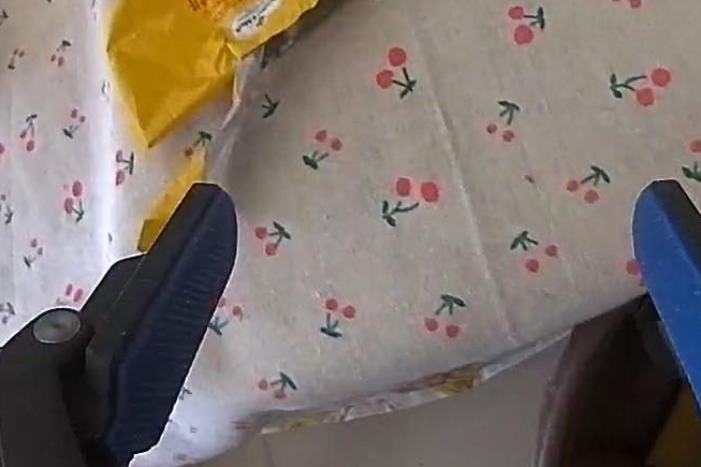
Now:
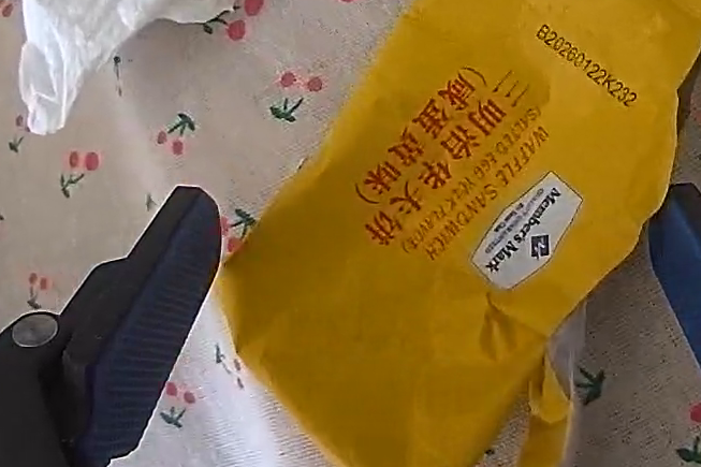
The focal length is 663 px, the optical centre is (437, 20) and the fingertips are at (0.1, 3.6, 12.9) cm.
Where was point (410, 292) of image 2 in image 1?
[197, 36]
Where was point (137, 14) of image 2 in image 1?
out of view
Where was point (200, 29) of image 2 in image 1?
out of view
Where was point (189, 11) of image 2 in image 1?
out of view
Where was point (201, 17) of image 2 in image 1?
out of view
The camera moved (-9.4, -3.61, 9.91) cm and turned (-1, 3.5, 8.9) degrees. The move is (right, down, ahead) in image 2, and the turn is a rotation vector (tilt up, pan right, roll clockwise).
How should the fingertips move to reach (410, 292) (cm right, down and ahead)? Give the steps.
In image 1: (197, 36)
Lens distortion: too large to triangulate
Depth ≈ 11.3 cm
Right of the camera ≈ -0.5 cm
Down from the camera ≈ 4.9 cm
From the fingertips = (right, down, depth) − fingertips = (-0.5, 4.9, 11.3) − (0.1, 3.6, 12.9) = (-0.6, 1.3, -1.6) cm
Between the fingers? yes
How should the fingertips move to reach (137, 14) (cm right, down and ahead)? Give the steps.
In image 1: out of view, so can't triangulate
Depth ≈ 14.8 cm
Right of the camera ≈ -7.2 cm
Down from the camera ≈ -0.1 cm
From the fingertips = (right, down, depth) − fingertips = (-7.2, -0.1, 14.8) − (0.1, 3.6, 12.9) = (-7.3, -3.7, 1.9) cm
Between the fingers? no
